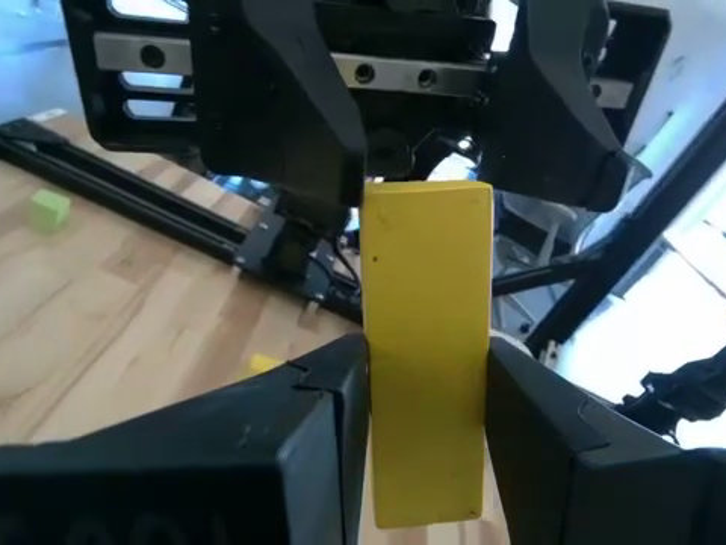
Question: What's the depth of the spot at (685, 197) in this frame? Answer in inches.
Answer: approx. 21.5 inches

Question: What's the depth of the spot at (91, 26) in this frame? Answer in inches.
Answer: approx. 5.1 inches

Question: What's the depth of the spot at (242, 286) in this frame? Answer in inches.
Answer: approx. 24.0 inches

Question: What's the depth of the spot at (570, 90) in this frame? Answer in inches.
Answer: approx. 4.7 inches

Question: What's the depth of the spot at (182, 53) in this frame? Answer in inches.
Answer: approx. 5.4 inches

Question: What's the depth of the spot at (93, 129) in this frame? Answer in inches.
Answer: approx. 5.5 inches

